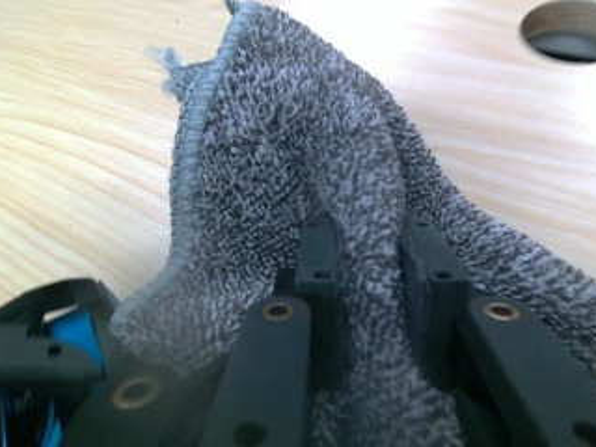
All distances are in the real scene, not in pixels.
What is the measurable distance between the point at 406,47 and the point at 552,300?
0.517 ft

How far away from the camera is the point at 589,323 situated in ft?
0.271

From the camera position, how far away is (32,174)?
0.216m

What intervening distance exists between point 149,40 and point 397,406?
0.258 metres

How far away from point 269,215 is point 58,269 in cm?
12.8

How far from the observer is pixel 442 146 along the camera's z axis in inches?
6.53

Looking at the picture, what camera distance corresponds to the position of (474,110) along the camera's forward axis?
171 mm

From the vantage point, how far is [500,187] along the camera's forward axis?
150mm

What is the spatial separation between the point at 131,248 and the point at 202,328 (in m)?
0.100

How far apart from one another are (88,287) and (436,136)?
14.5 cm

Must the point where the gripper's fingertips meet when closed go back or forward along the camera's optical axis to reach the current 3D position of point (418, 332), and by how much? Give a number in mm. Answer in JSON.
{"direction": "back", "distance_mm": 37}

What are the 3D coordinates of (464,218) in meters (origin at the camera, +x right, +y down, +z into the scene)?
(0.043, -0.001, 0.100)

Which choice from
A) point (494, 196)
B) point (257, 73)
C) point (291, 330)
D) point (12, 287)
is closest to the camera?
point (291, 330)

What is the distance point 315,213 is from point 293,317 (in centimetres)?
3.5

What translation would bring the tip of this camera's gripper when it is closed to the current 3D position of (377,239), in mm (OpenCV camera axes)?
(-1, -5, -26)

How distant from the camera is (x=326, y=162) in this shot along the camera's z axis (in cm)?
9.5

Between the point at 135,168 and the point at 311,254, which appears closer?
the point at 311,254

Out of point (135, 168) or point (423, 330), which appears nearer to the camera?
point (423, 330)

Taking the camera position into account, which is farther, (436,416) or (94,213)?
(94,213)

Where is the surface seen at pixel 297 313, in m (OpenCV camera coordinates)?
(0.000, 0.015, 0.067)

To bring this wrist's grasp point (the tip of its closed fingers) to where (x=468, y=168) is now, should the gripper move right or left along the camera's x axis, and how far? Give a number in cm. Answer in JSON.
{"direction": "right", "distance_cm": 5.1}

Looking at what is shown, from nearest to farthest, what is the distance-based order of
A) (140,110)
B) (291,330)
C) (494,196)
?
(291,330) → (494,196) → (140,110)

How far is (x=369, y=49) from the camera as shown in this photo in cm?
20.6

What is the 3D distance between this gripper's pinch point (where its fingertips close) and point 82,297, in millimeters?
93

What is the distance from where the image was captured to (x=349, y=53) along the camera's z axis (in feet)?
0.680

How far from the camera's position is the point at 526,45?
0.601ft

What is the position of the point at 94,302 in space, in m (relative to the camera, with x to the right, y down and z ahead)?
(-0.066, 0.026, 0.135)
